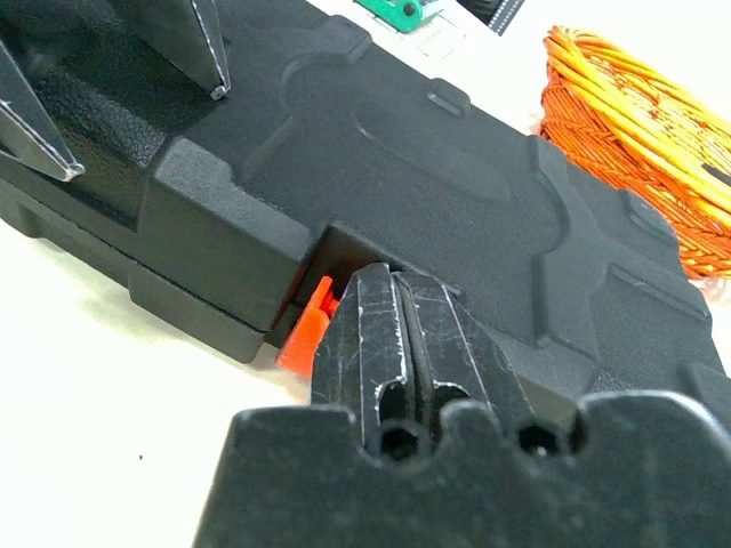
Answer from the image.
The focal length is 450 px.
From the lens, the orange latch located at x=305, y=335 is about 11.2 cm away.
The estimated depth of the point at x=562, y=335 from the camera is 11.3 cm.
In this image, the depth of the point at x=351, y=101 is roughly 15.3 cm.
Seen from the camera, the point at x=251, y=199 lies at a depth of 10.7 cm.
